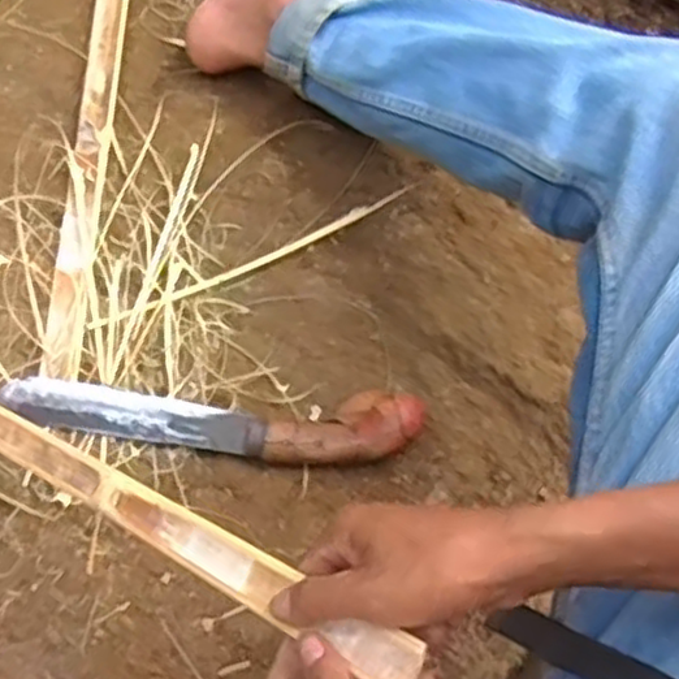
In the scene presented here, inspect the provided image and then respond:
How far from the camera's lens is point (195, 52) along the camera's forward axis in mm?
780

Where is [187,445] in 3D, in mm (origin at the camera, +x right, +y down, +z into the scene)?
(-124, 86, 701)

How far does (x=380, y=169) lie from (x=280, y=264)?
131 millimetres

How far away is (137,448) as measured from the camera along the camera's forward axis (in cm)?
70.9

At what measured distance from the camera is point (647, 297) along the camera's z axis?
1.733ft

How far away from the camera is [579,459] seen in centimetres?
52.9

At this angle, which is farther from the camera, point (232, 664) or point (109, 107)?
point (109, 107)

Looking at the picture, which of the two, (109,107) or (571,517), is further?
(109,107)

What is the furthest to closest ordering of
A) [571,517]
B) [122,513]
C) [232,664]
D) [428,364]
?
[428,364] > [232,664] > [122,513] > [571,517]

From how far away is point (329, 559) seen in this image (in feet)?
1.488

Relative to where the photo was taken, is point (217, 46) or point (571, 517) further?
point (217, 46)

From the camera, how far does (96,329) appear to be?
720mm

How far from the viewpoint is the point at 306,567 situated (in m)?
0.460

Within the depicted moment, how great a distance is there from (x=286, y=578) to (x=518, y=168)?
32.1 cm

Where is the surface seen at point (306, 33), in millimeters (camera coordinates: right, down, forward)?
(-28, -252, 706)

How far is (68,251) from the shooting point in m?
0.732

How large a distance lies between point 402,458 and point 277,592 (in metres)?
0.276

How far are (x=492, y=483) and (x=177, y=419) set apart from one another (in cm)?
26.7

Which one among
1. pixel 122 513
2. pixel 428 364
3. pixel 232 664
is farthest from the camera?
pixel 428 364

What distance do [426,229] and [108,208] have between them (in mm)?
281

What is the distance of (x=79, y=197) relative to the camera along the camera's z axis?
745mm

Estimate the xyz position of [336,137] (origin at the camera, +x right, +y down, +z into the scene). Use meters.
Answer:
(-0.004, -0.185, 0.791)

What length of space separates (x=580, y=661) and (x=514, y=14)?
45.8 cm
